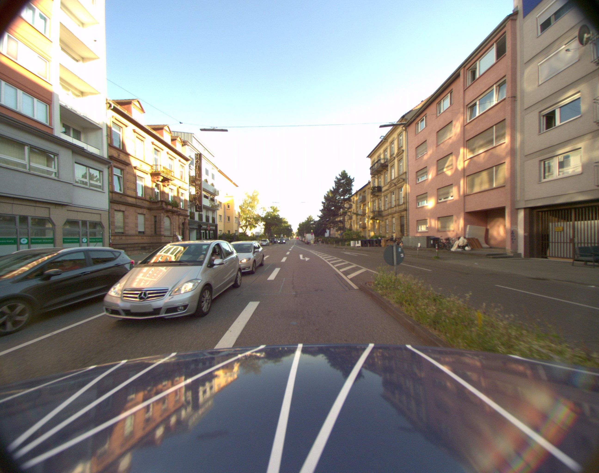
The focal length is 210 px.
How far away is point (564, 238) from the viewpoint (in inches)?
457

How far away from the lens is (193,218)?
104 ft

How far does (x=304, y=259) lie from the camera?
16033mm

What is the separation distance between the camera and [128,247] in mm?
19475

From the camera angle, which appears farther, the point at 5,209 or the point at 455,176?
the point at 455,176

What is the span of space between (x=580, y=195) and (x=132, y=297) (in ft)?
60.3

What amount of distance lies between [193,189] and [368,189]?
31527 mm

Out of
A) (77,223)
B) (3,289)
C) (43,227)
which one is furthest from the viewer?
(77,223)

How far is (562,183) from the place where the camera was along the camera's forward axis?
11.1 m

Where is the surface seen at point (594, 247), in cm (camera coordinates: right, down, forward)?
(1461, 44, 1048)

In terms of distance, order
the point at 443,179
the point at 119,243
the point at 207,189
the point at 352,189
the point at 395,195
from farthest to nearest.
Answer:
the point at 352,189 → the point at 207,189 → the point at 395,195 → the point at 443,179 → the point at 119,243

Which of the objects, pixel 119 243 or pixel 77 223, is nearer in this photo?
pixel 77 223

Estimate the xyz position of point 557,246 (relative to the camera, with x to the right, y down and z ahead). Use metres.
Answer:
(14.66, 0.41, 12.00)

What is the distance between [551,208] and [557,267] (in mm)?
3954

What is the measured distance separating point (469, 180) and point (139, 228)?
30.4 meters

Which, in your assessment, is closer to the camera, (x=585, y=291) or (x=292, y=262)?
(x=585, y=291)

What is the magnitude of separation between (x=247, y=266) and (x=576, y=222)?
19701mm

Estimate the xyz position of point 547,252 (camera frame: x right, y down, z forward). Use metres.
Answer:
(14.67, 0.82, 12.49)

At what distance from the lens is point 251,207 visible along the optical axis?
48.5 metres

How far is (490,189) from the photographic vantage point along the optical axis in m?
15.0

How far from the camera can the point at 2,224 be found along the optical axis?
11571 millimetres

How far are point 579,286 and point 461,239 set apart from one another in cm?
1060

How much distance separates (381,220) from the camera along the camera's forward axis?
1362 inches
